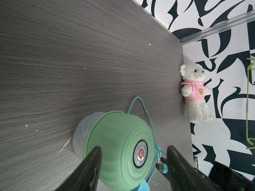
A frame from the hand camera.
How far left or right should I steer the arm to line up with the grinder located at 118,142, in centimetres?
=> The TCP must translate sideways to align with the grinder located at 118,142, by 1.4 centimetres left.
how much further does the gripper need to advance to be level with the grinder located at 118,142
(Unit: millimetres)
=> The forward offset of the grinder located at 118,142 from the gripper's fingertips along the tool axis is 16 millimetres.
